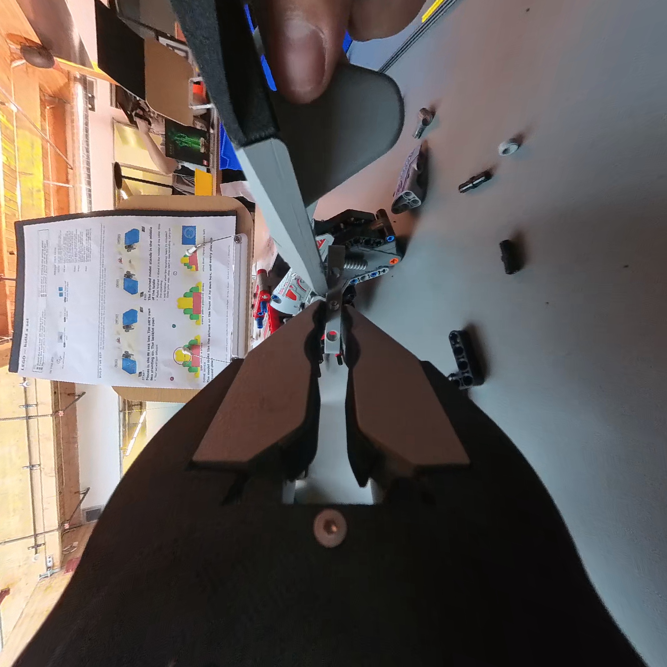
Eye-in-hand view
Which is further into the scene, the black L-beam @ (465, 357) or the instruction sheet @ (126, 296)?
instruction sheet

Which is further into the scene, the grey table @ (577, 324) or the black pin @ (474, 181)?
black pin

Which is further into the scene, the black connector @ (509, 256) or the grey panel @ (409, 180)?
grey panel

Which is further into the scene, point (279, 15) or the small light grey beam @ (332, 337)?
small light grey beam @ (332, 337)

Which is further into the scene, the pale bush @ (508, 147) or point (426, 174)?
point (426, 174)

